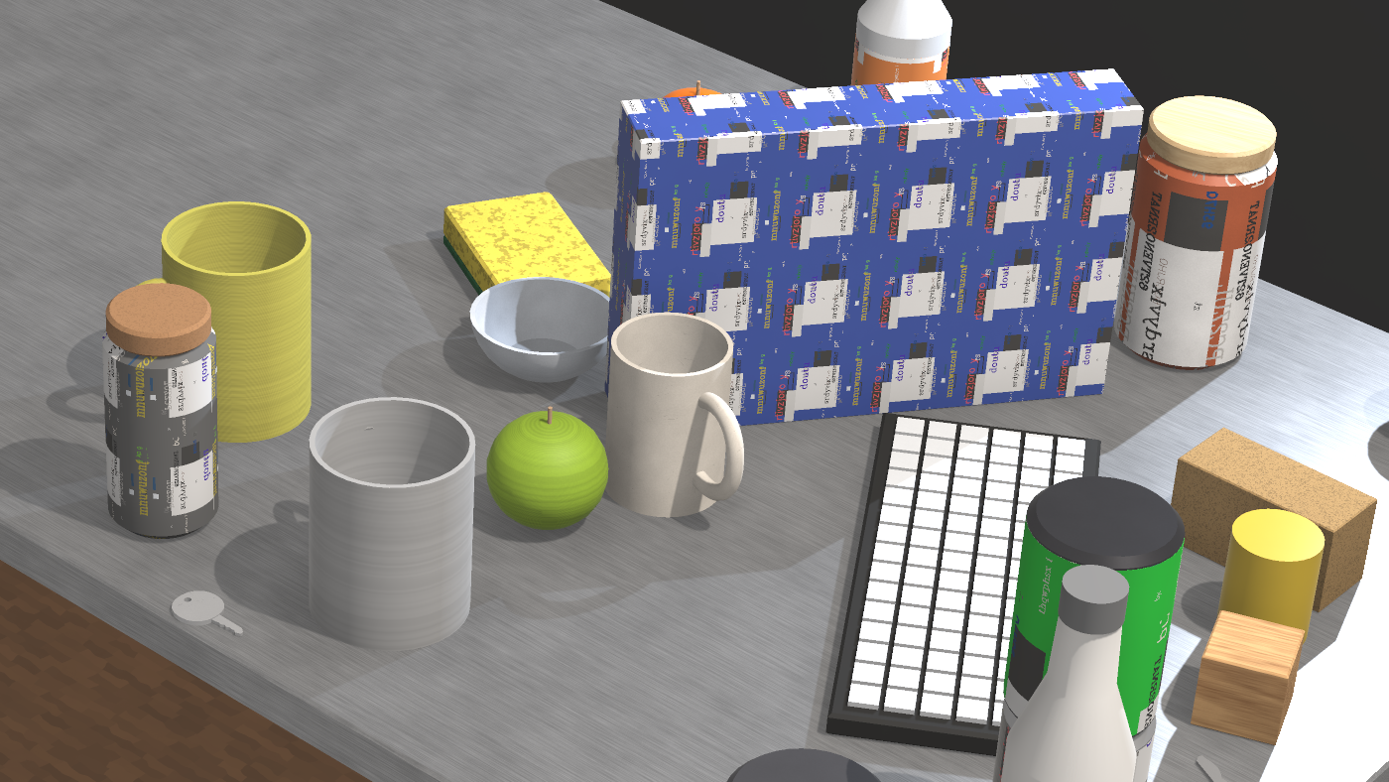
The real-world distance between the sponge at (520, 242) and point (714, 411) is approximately 0.30 m.
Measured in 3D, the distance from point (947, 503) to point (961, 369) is 0.13 m.
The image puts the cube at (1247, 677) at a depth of 1.84 m.
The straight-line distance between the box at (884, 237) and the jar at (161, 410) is 0.43 m.
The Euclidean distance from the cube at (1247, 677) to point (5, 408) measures 0.74 m.
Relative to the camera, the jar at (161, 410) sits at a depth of 1.90 m.
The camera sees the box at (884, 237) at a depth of 2.04 m.
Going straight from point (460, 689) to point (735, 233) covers 0.33 m.
